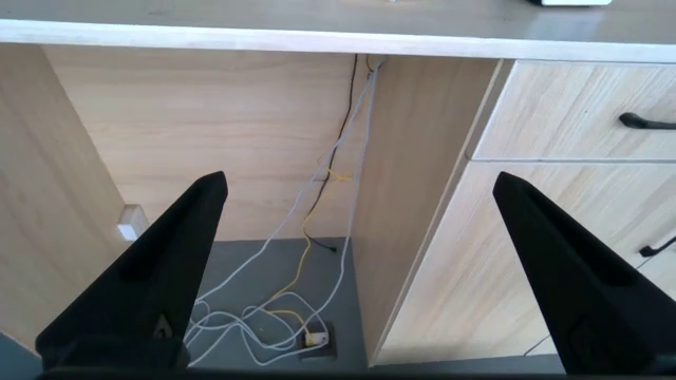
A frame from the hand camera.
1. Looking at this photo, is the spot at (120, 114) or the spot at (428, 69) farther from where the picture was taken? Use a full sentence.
Of the spot at (120, 114) and the spot at (428, 69), the one sitting further away is the spot at (120, 114).
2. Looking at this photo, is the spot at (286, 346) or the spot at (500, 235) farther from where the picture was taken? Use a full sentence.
Of the spot at (286, 346) and the spot at (500, 235), the one sitting further away is the spot at (286, 346).
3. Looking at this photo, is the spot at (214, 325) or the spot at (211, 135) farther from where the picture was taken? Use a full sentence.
Of the spot at (214, 325) and the spot at (211, 135), the one sitting further away is the spot at (214, 325).
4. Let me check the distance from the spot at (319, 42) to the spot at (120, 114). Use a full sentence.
The spot at (120, 114) lies at a distance from the spot at (319, 42) of about 78.0 cm.
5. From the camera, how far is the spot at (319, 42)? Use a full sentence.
Along the camera's viewing axis, the spot at (319, 42) is 32.0 cm out.
